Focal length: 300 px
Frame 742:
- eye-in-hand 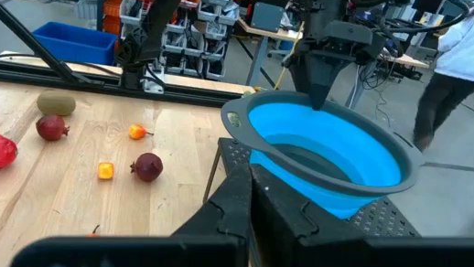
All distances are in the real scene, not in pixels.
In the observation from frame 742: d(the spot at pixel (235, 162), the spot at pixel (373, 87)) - 408.0 cm.
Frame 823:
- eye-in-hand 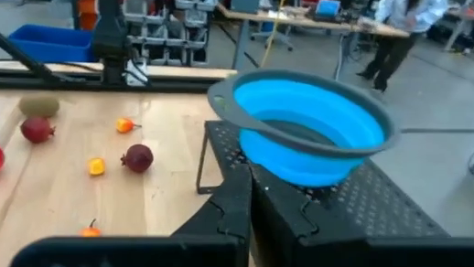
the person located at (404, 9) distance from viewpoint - 298.7 cm.
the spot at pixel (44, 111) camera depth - 57.4 cm.
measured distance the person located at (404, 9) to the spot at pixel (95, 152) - 335.5 cm.
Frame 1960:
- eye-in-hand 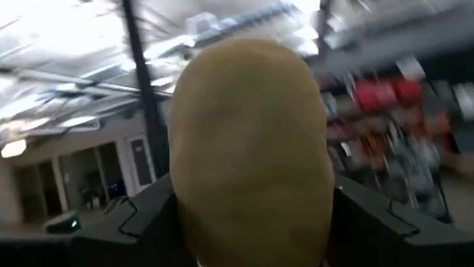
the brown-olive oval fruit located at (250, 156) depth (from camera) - 7.5 cm.
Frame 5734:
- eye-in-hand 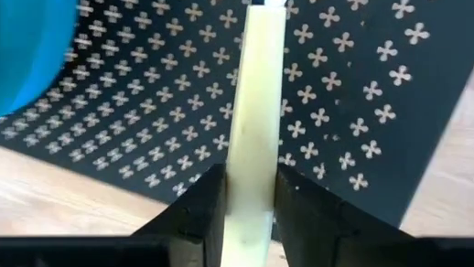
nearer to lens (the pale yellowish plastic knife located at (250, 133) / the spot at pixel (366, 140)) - The pale yellowish plastic knife located at (250, 133).
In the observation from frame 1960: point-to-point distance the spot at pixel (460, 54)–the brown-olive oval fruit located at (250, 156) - 448.6 cm.
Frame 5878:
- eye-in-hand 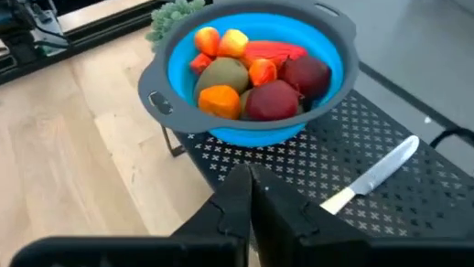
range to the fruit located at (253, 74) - 30.9 cm.
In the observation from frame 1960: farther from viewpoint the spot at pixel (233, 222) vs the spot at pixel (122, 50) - The spot at pixel (122, 50).
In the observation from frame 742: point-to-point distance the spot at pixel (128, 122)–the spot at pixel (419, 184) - 266.5 cm.
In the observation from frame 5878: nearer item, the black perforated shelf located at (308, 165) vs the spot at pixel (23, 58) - The black perforated shelf located at (308, 165).
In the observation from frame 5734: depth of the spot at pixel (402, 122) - 12.5 cm.
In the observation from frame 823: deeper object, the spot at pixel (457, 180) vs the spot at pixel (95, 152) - The spot at pixel (457, 180).
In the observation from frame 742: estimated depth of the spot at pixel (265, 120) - 40.0 cm.
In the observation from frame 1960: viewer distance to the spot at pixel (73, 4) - 221.8 cm.
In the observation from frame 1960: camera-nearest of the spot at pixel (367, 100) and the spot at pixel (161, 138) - The spot at pixel (161, 138).
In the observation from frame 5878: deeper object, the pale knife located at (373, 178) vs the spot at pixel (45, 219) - The spot at pixel (45, 219).
